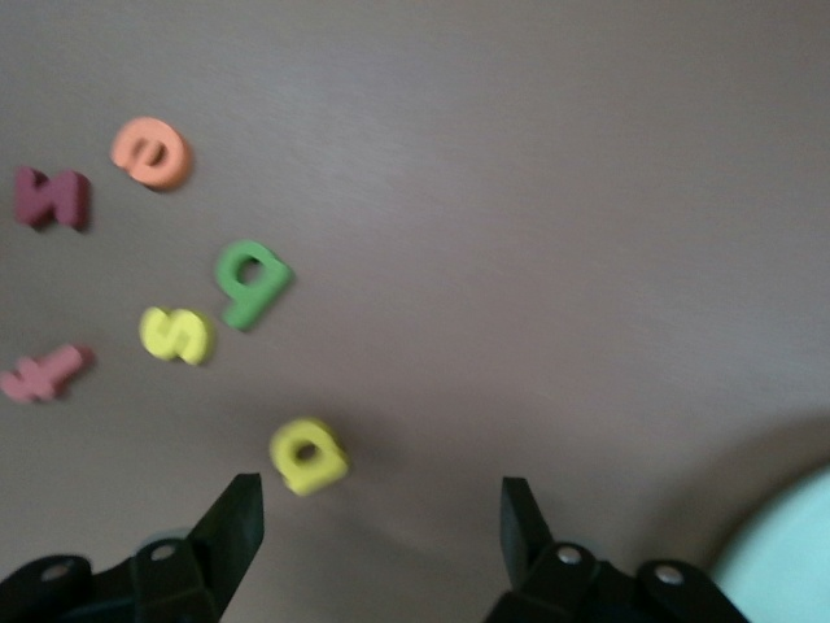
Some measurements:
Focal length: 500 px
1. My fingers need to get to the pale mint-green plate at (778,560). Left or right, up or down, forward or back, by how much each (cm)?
right: 15.3cm, down: 4.1cm, forward: 2.6cm
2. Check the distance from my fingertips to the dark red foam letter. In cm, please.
17.3cm
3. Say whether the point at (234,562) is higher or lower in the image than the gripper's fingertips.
lower
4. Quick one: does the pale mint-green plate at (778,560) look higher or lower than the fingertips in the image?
lower
